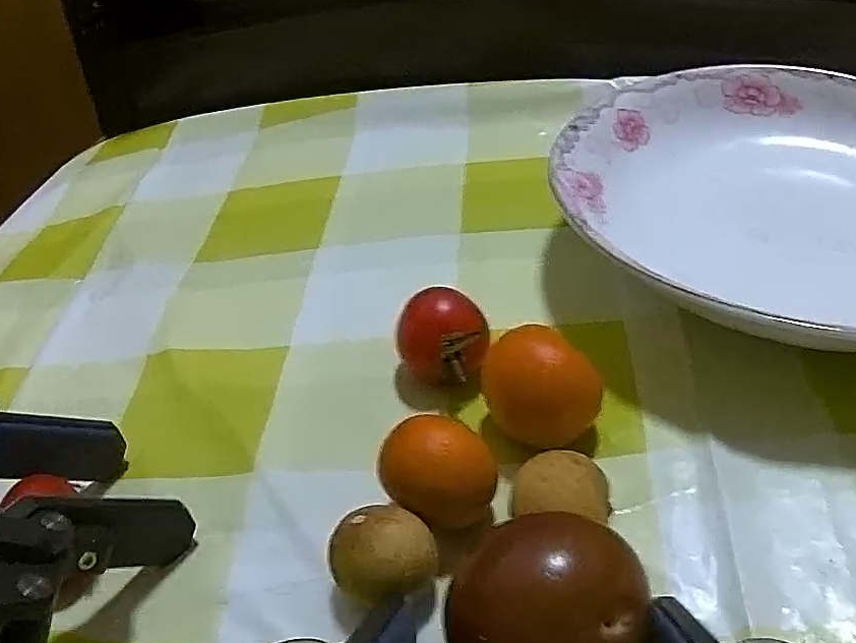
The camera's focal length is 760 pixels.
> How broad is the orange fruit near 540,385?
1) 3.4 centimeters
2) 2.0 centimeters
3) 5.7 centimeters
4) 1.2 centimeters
1)
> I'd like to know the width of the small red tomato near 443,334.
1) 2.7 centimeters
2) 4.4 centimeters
1)
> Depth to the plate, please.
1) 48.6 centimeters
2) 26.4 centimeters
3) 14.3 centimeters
2)
